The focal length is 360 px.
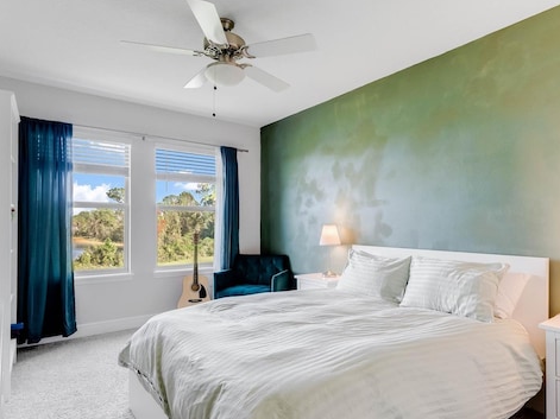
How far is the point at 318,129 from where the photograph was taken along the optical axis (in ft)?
14.6

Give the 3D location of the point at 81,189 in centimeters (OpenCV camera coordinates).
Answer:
(-223, -22, 420)

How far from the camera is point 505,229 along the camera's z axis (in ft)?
8.60

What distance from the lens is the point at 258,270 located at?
4818 millimetres

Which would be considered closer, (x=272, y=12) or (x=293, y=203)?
(x=272, y=12)

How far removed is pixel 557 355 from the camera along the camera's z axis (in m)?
1.98

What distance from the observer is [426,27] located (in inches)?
105

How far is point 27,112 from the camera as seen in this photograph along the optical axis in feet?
12.6

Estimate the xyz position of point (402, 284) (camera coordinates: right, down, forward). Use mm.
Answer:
(971, 594, 2800)

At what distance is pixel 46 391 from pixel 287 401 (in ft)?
8.05

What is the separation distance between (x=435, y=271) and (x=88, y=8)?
2987 millimetres

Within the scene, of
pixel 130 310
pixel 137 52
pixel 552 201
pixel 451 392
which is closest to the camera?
pixel 451 392

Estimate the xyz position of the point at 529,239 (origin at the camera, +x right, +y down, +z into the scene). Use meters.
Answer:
(1.77, 0.21, 2.48)

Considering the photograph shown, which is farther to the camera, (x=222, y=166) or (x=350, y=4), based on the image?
(x=222, y=166)

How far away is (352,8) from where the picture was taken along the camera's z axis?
2.47 metres

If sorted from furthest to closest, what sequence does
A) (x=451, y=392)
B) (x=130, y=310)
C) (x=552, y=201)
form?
1. (x=130, y=310)
2. (x=552, y=201)
3. (x=451, y=392)

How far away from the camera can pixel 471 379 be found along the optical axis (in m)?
1.71

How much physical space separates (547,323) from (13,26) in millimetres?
4121

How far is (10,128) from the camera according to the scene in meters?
2.88

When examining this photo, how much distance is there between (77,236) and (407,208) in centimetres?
358

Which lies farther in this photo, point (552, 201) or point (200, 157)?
point (200, 157)

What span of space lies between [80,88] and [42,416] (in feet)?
10.3

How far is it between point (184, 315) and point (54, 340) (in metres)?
2.47
